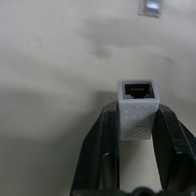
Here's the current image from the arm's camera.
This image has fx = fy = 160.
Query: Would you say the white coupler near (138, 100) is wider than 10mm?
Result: yes
